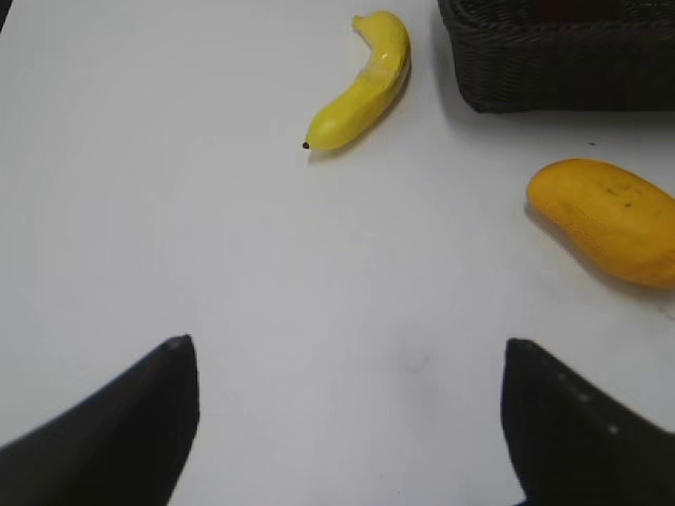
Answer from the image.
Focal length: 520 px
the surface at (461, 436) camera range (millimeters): 304
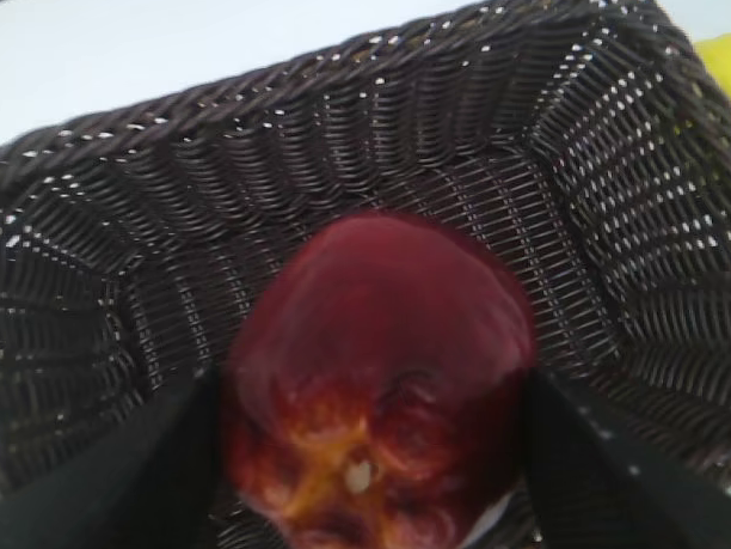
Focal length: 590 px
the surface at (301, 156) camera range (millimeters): 247
